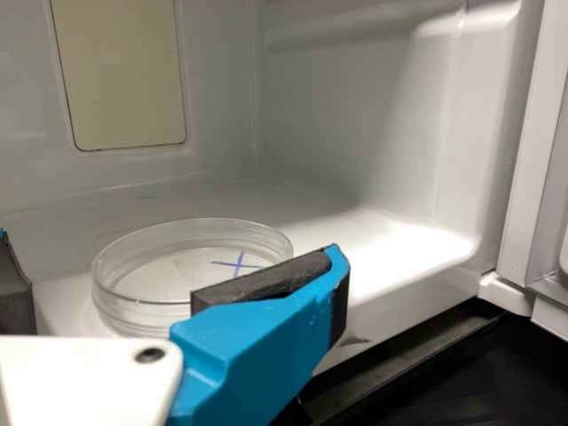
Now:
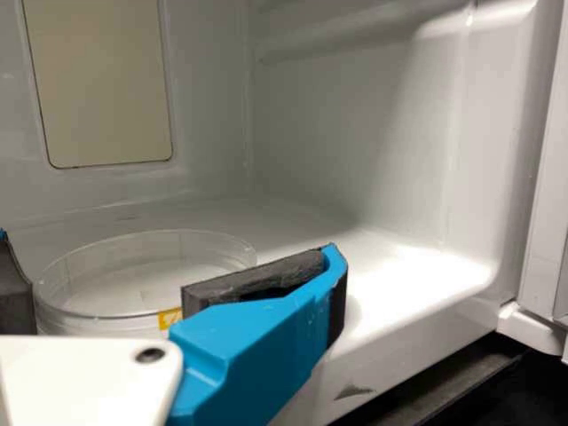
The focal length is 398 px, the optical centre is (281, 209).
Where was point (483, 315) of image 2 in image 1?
[465, 282]
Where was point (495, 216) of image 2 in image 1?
[478, 198]
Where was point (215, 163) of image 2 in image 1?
[225, 146]
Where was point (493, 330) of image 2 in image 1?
[475, 295]
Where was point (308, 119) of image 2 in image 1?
[314, 106]
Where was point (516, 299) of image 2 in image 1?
[495, 269]
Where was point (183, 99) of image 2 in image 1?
[196, 85]
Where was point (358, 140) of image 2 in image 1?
[360, 127]
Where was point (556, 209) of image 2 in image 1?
[530, 191]
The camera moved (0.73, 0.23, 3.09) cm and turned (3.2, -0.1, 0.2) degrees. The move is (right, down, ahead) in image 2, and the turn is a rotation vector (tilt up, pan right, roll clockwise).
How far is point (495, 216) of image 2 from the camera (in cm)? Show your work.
Match in image 1: (478, 198)
Lens distortion: small
With the camera's turn undone = (478, 198) rotated by (-3.2, 0.1, -0.2) degrees = (479, 220)
Disparity in x = 479 - 495 = -16 px
Pixels from centre = 479 - 281 = 198 px
Depth = (focal length * move right - pixels from centre * move ahead) / disparity = (398 * 0.73 - 198 * 3.09) / (-16) = (290.54 - 611.82) / (-16) = -321.28 / (-16) = 20.1 cm
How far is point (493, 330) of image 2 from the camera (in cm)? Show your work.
Match in image 1: (475, 295)
Lens distortion: small
With the camera's turn undone = (475, 295) rotated by (-3.2, 0.1, -0.2) degrees = (479, 318)
Disparity in x = 479 - 493 = -14 px
Pixels from centre = 479 - 281 = 198 px
Depth = (focal length * move right - pixels from centre * move ahead) / disparity = (398 * 0.73 - 198 * 3.09) / (-14) = (290.54 - 611.82) / (-14) = -321.28 / (-14) = 22.9 cm
